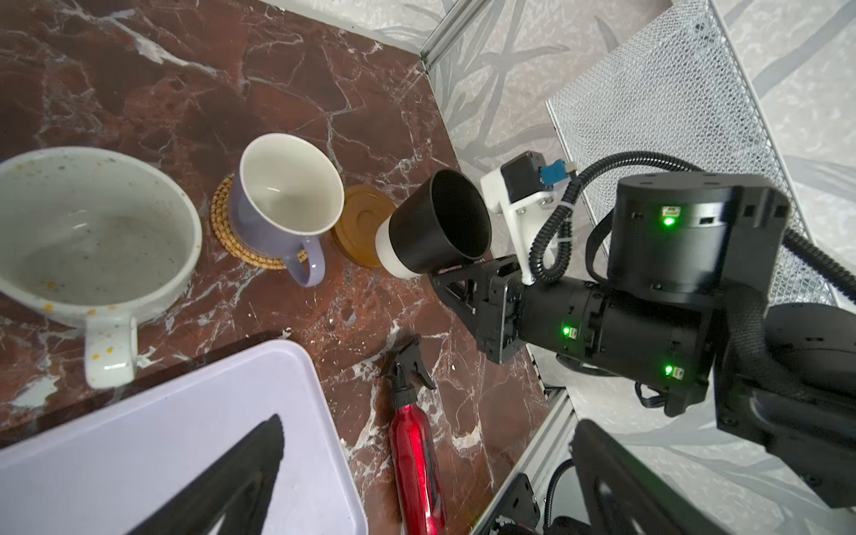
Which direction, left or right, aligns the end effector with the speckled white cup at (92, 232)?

Left.

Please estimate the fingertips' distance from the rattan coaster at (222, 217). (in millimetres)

~298 mm.

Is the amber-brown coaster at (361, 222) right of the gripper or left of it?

Left.

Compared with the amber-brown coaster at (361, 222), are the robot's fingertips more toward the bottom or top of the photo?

Bottom.

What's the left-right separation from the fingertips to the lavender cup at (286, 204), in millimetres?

Left by 151 mm.

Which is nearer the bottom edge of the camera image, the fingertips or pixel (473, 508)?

Pixel (473, 508).

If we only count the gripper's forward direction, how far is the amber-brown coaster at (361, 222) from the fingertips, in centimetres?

~32 cm.

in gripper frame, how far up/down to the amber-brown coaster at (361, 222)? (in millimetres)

Down by 41 mm.

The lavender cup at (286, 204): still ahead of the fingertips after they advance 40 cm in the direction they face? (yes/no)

No.

